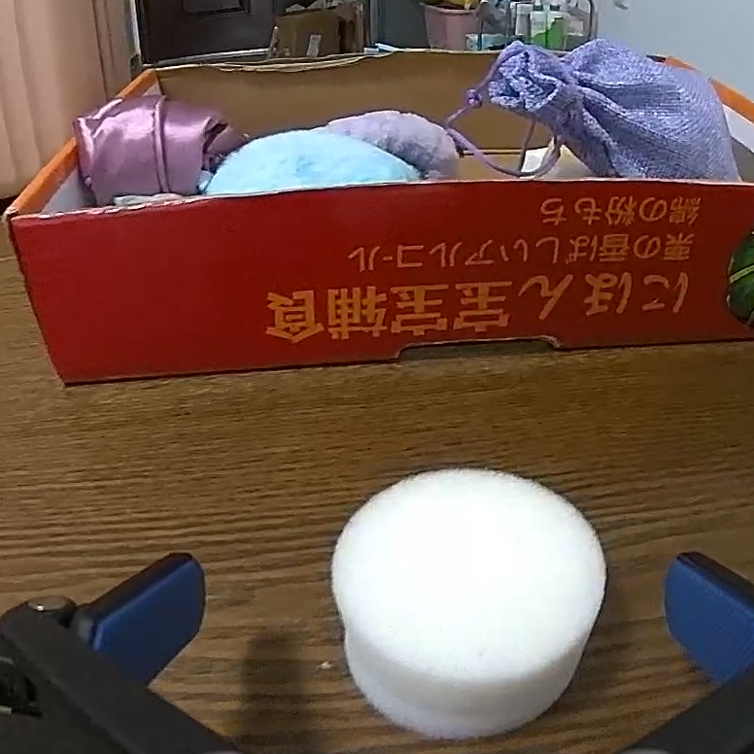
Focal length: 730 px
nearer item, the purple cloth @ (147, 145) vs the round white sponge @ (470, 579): the round white sponge
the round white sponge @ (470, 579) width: 5.5cm
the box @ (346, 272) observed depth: 23.7cm
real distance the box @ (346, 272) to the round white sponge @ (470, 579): 12.4cm
